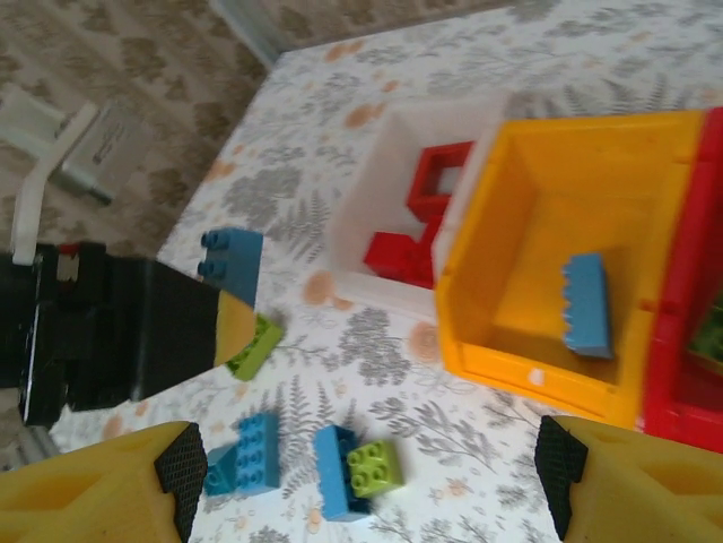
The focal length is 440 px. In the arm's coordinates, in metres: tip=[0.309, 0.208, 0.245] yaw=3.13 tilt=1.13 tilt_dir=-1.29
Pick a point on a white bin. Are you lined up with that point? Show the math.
White bin: pixel (384, 192)
Going straight down, the gripper lands at: (576, 521)
Error right in the image ≈ -0.086 m
Error up in the image ≈ 0.268 m
Image right, in the arm's axes = (cos(yaw), sin(yaw)) = (cos(3.13), sin(3.13)) = (-1.000, 0.012)
Image up, in the arm's axes = (-sin(yaw), cos(yaw)) = (-0.012, -1.000)
Move = error right × image right + error up × image up = -0.086 × (-1.000, 0.012) + 0.268 × (-0.012, -1.000) = (0.083, -0.269) m
Goal = tip + move = (0.309, 0.208) + (0.083, -0.269) = (0.392, -0.061) m
Length of the move = √(0.083² + (-0.269)²) = 0.282 m
Lined up (within 0.02 m)? 0.282 ≥ 0.02, so no
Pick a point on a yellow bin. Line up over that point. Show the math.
Yellow bin: pixel (508, 226)
Going straight down, the gripper lands at: (576, 521)
Error right in the image ≈ 0.011 m, after correcting for the viewing angle (in raw pixels, the point is left of the landing spot)
Error up in the image ≈ 0.189 m
Image right, in the arm's axes = (cos(yaw), sin(yaw)) = (cos(3.13), sin(3.13)) = (-1.000, 0.012)
Image up, in the arm's axes = (-sin(yaw), cos(yaw)) = (-0.012, -1.000)
Move = error right × image right + error up × image up = 0.011 × (-1.000, 0.012) + 0.189 × (-0.012, -1.000) = (-0.013, -0.189) m
Goal = tip + move = (0.309, 0.208) + (-0.013, -0.189) = (0.296, 0.019) m
Length of the move = √((-0.013)² + (-0.189)²) = 0.189 m
Lined up before the move (within 0.02 m)? 0.189 ≥ 0.02, so no
